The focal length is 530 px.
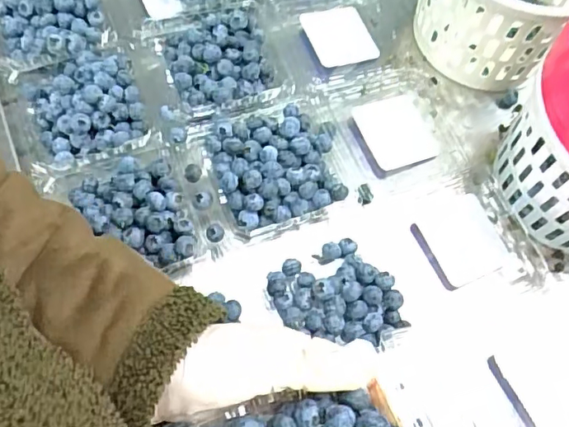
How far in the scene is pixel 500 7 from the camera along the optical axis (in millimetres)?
442

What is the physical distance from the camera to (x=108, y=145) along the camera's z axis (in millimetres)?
463

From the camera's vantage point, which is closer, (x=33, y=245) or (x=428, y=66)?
(x=33, y=245)

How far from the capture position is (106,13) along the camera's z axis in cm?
50.0

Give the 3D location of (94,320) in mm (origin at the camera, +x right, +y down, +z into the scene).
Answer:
(-93, 52, 261)

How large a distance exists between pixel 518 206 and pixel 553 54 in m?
0.13

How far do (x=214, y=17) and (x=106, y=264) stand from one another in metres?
0.32

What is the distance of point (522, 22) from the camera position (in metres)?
0.44

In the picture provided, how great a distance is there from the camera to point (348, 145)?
492mm

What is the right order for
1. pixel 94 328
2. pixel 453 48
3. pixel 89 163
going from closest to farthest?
pixel 94 328 → pixel 89 163 → pixel 453 48

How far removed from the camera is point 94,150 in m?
0.46

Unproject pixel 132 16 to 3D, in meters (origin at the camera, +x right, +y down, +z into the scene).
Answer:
(-0.150, -0.194, 0.524)

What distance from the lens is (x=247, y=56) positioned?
496mm

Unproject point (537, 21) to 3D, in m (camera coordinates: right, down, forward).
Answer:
(0.208, -0.158, 0.439)

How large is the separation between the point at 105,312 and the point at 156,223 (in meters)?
0.17

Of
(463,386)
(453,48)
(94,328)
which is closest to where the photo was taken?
(94,328)

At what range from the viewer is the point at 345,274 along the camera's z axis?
42.4 cm

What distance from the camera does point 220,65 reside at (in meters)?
0.48

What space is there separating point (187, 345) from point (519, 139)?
32.4 cm

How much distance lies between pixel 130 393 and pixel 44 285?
0.233 feet

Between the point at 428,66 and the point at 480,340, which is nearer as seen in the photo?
the point at 480,340

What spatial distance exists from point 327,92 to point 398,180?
0.355 ft

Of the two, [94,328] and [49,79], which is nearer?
[94,328]
